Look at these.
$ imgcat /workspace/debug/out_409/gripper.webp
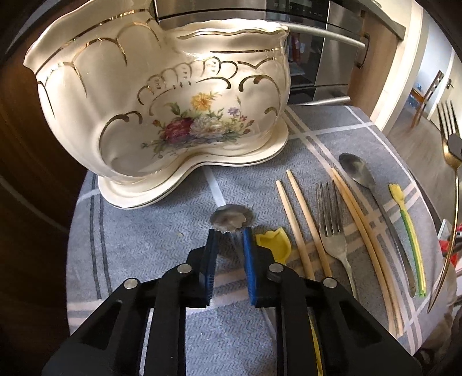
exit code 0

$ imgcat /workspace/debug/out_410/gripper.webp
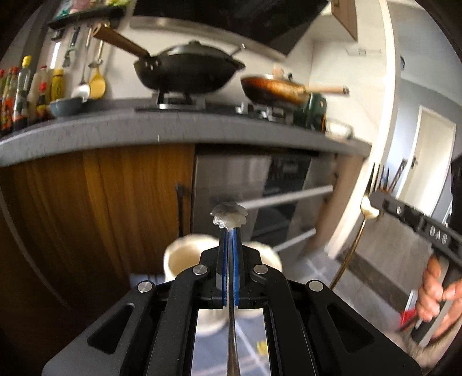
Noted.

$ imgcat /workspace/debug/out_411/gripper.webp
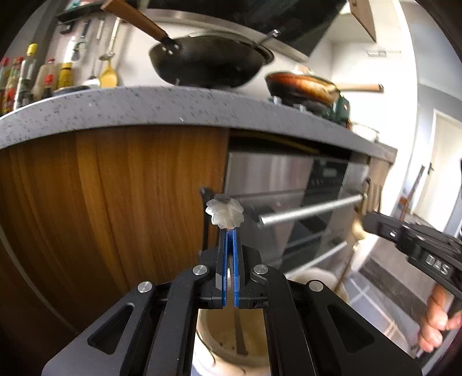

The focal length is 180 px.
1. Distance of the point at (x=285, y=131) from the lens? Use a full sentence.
The camera sees the point at (x=285, y=131) at a depth of 252 mm.
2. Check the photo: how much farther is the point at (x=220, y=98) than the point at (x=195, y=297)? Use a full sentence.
In this image, the point at (x=220, y=98) is behind the point at (x=195, y=297) by roughly 126 mm.
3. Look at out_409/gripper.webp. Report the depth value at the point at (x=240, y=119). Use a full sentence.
The distance between the lens and the point at (x=240, y=119) is 99 mm.
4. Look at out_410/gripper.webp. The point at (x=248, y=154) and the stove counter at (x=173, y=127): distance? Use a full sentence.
The segment joining the point at (x=248, y=154) and the stove counter at (x=173, y=127) has a length of 200 mm.
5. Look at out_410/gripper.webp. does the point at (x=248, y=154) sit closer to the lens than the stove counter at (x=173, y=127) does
no
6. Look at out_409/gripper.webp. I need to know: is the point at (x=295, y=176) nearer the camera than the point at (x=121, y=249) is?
no
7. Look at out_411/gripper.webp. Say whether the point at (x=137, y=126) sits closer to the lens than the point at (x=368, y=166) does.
yes
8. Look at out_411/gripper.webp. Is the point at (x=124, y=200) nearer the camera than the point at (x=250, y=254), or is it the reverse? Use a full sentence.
The nearer to the camera, of the point at (x=124, y=200) and the point at (x=250, y=254), is the point at (x=250, y=254).
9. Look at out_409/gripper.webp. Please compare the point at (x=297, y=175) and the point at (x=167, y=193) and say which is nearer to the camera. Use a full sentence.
Measured from the camera, the closer of the point at (x=297, y=175) and the point at (x=167, y=193) is the point at (x=167, y=193).
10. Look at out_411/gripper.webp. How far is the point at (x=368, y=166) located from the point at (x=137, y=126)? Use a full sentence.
As the crow flies, the point at (x=368, y=166) to the point at (x=137, y=126) is 723 mm.
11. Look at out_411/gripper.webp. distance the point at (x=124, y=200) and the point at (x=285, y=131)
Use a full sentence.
The estimated distance from the point at (x=285, y=131) to the point at (x=124, y=200) is 255 mm.
